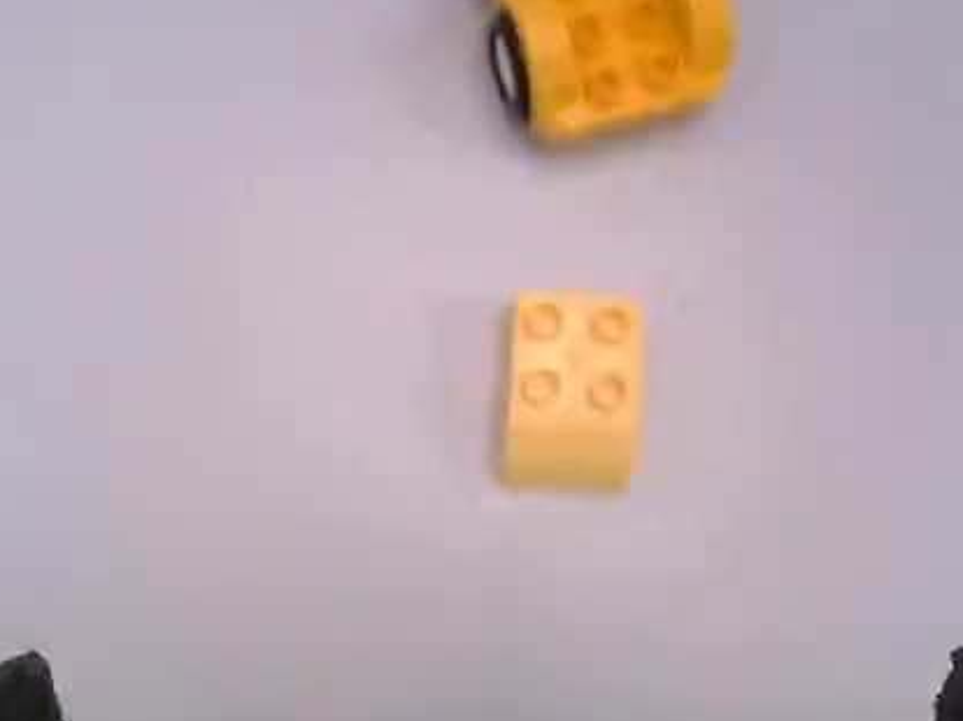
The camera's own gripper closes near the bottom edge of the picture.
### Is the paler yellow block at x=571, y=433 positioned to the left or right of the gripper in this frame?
right

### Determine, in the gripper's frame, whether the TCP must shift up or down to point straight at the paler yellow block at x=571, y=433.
down

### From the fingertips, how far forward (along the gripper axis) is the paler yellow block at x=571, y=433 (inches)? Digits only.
4.7

